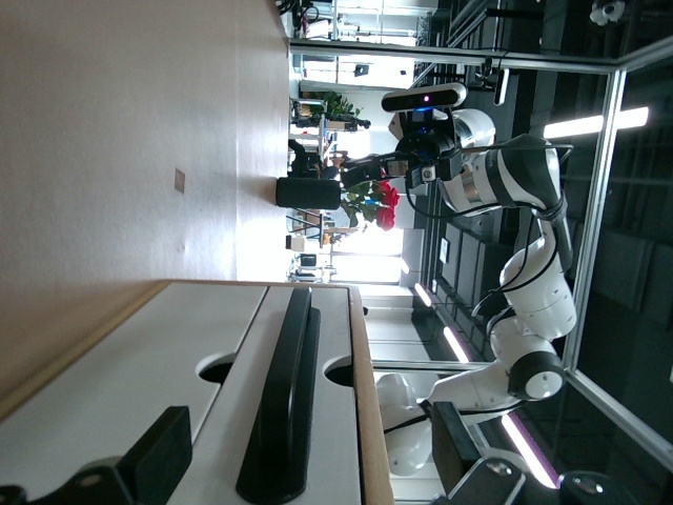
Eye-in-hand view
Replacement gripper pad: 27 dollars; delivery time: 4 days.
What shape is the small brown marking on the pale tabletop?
Rectangular
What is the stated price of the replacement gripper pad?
The stated price of the replacement gripper pad is 27 dollars.
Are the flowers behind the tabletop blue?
No, the flowers are not blue.
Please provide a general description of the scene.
The photo is turned on its side and shows a jointed robot arm reaching towards a black cylindrical object on a pale wooden tabletop. White panels with a long black bar and wood-coloured edging are in the foreground. Red flowers, metal framing and bright strip lights are visible in the background.
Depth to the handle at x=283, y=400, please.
18.5 cm
